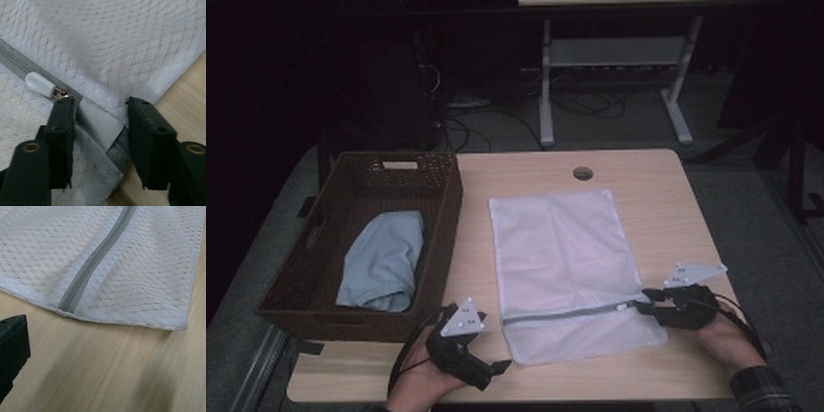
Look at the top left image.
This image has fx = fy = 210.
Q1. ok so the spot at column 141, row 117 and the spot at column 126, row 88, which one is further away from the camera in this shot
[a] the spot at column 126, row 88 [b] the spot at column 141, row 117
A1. [a] the spot at column 126, row 88

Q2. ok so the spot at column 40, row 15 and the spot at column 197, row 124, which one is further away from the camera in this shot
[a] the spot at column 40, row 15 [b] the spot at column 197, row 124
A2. [a] the spot at column 40, row 15

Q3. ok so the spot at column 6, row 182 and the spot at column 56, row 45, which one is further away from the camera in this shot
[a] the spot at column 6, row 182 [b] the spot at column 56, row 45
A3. [b] the spot at column 56, row 45

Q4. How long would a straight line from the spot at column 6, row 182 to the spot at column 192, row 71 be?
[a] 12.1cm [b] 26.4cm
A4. [a] 12.1cm

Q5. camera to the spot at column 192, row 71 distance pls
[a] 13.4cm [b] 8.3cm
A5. [a] 13.4cm

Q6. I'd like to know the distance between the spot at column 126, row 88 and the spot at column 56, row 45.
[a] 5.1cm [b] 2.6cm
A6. [a] 5.1cm

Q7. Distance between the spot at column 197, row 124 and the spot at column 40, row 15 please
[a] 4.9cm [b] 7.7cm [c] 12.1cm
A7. [c] 12.1cm

